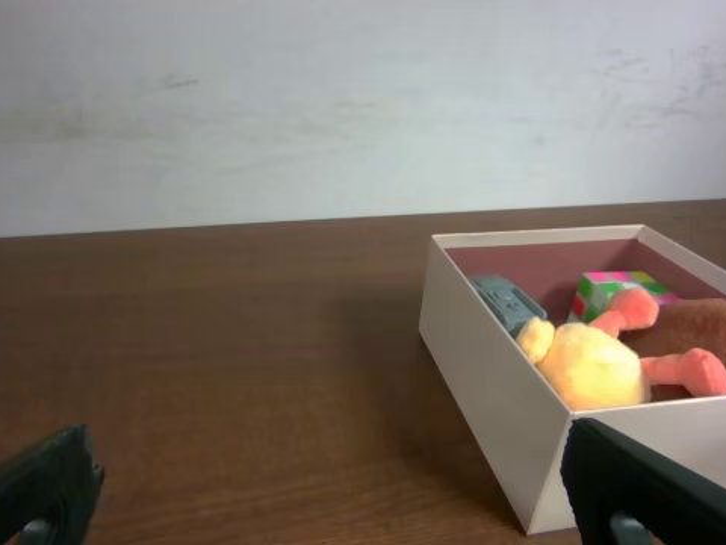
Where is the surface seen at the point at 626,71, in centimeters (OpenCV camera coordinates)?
(34.3, -26.1, 65.4)

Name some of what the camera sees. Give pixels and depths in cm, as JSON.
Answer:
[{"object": "duck", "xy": [583, 364], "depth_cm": 29.0}, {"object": "container", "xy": [486, 377], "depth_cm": 30.5}]

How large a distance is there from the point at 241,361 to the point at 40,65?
1.255 feet

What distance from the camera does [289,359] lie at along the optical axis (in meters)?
0.387

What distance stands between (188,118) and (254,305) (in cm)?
24.4

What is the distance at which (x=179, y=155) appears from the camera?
22.05 inches

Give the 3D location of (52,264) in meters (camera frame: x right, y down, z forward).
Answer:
(-0.327, -0.009, 0.496)

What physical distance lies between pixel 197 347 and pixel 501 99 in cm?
47.9

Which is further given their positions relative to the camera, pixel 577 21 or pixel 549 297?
pixel 577 21

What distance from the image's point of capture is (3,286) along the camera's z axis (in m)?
0.452

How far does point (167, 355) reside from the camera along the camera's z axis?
381 millimetres

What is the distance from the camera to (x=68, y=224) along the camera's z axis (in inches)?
22.16

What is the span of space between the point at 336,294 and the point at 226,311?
10.6 cm

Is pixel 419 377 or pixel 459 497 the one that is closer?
pixel 459 497

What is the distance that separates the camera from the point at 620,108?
677mm

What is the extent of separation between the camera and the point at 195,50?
1.690 ft

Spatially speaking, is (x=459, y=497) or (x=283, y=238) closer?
(x=459, y=497)

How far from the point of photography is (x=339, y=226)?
2.033ft
